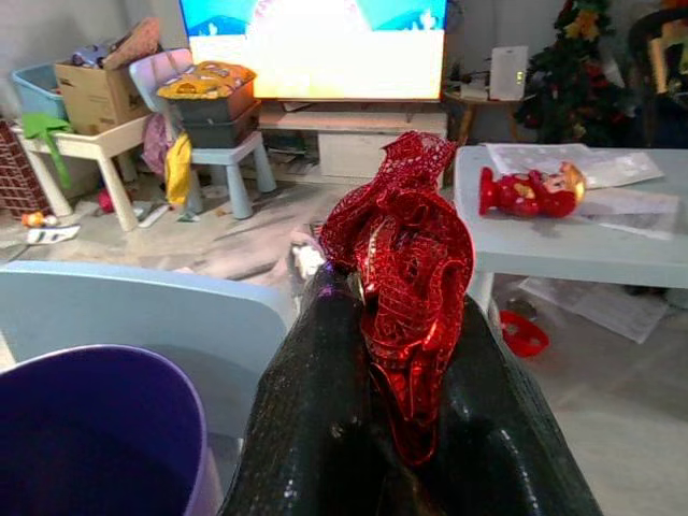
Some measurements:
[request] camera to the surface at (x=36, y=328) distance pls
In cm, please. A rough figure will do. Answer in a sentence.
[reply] The estimated depth of the surface at (x=36, y=328) from the camera is 51 centimetres.
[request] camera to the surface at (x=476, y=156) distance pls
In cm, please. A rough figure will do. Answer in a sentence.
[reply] The depth of the surface at (x=476, y=156) is 112 centimetres.
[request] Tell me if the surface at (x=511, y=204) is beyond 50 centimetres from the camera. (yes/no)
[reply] Yes.
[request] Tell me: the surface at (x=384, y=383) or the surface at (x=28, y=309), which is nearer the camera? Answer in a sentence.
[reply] Of the two, the surface at (x=384, y=383) and the surface at (x=28, y=309), the one nearest the camera is the surface at (x=384, y=383).
